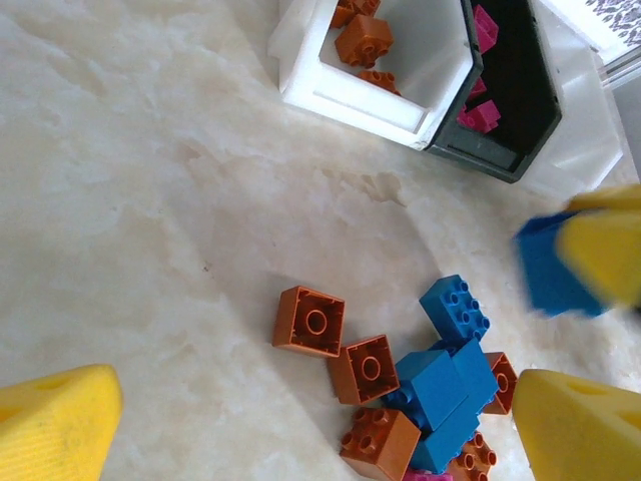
**Sweeping your gaze down the frame from its upper edge, which would you notice first, the orange lego at 307,328 or the orange-brown lego brick at 366,40?**
the orange-brown lego brick

**A cursor meant for the orange lego at 307,328 was placed on the blue brick at 448,303 by mistake. Which direction, as seen in this photo, corrects it: left or right?**
left

**If the orange lego at 307,328 stays put and the blue brick at 448,303 is nudged sideways toward it, is the blue brick at 448,303 nudged right or left?**
left

**Sweeping upward from the bottom border of the picture, would the blue brick at 448,303 be reached after the orange-brown lego brick at 366,40?**
no

